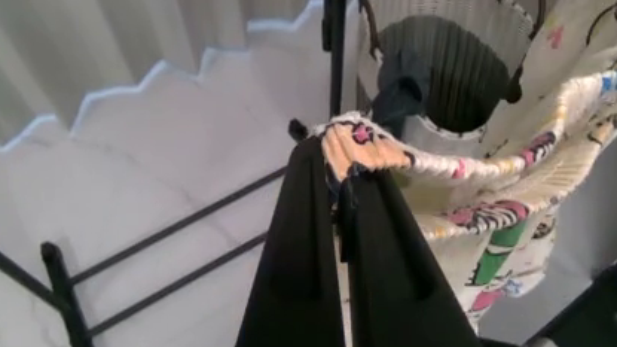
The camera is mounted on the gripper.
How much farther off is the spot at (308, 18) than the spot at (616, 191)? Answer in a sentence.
The distance from the camera to the spot at (308, 18) exceeds that to the spot at (616, 191) by 0.4 m.
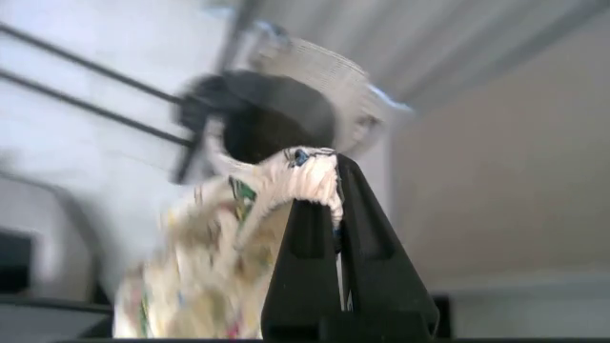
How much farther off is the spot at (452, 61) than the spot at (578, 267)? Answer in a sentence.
The distance from the camera to the spot at (452, 61) exceeds that to the spot at (578, 267) by 0.6 m.
